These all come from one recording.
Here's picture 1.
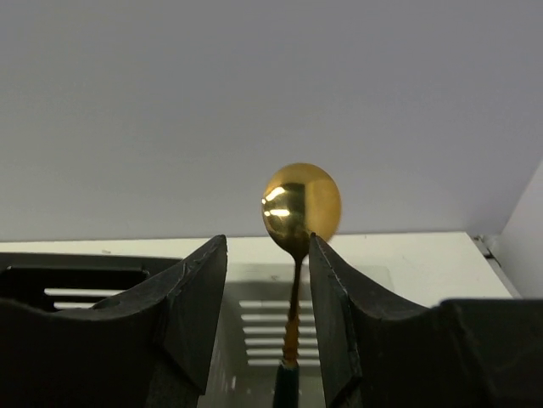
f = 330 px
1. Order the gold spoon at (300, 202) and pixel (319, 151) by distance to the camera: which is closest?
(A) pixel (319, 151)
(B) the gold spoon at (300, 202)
(B)
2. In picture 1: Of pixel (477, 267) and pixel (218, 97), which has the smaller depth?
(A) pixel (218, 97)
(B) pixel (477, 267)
(A)
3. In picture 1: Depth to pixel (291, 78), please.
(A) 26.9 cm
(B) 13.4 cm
(A)
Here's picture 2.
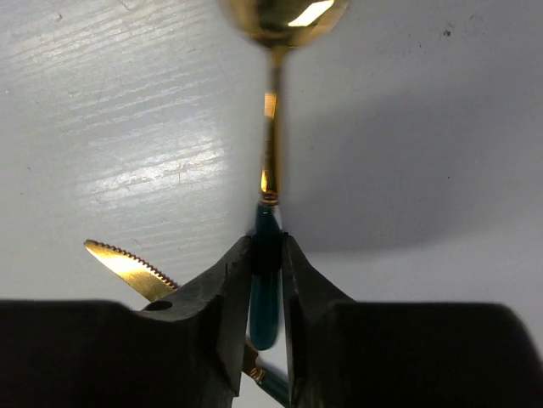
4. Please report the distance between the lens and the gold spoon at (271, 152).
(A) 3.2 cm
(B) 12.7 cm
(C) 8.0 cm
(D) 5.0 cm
(B)
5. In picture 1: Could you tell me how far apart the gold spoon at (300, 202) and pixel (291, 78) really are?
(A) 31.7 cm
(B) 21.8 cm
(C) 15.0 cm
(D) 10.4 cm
(C)
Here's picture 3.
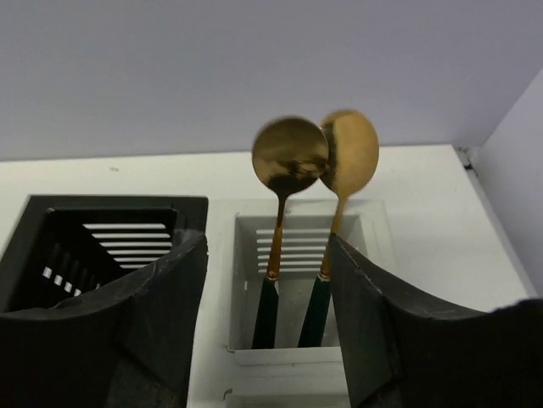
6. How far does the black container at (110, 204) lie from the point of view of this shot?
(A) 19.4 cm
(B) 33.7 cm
(A)
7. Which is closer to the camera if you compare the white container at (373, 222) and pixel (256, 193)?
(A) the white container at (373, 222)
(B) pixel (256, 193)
(A)
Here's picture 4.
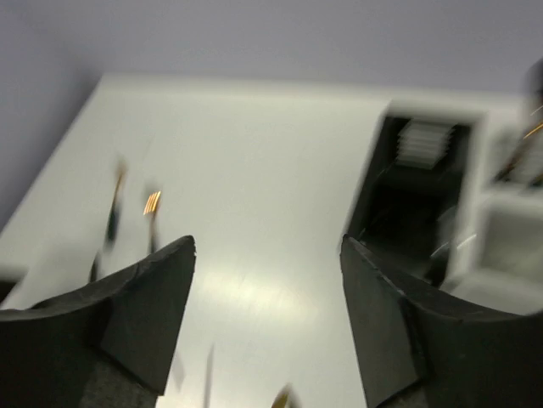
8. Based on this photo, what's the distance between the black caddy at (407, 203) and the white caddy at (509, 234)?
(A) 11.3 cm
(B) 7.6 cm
(A)
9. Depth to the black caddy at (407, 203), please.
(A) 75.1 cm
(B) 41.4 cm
(B)
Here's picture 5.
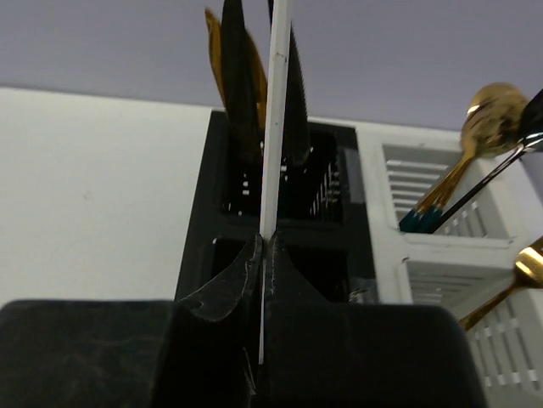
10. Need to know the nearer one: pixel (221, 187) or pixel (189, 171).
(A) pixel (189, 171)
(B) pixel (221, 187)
(B)
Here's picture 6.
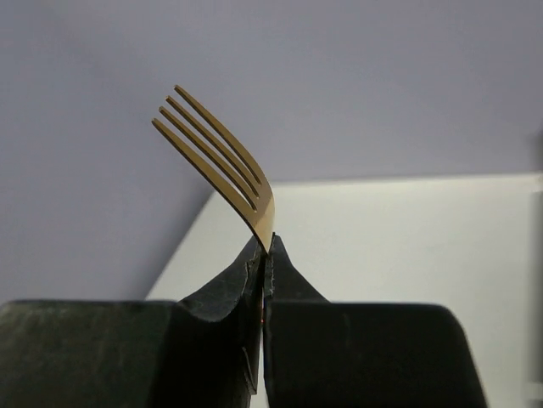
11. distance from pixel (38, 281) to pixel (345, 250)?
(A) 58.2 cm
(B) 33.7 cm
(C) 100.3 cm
(A)
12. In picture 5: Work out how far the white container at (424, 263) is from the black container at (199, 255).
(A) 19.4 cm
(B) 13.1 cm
(B)
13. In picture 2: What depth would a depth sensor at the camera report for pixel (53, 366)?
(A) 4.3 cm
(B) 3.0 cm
(B)
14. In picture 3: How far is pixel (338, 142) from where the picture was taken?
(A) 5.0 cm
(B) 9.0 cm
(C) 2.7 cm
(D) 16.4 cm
(D)
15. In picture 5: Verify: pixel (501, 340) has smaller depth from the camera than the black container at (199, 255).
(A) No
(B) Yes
(A)
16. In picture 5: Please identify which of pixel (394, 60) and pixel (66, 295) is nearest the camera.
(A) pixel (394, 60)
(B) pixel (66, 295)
(B)
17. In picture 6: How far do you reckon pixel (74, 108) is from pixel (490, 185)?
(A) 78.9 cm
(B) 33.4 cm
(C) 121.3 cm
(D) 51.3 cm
(A)
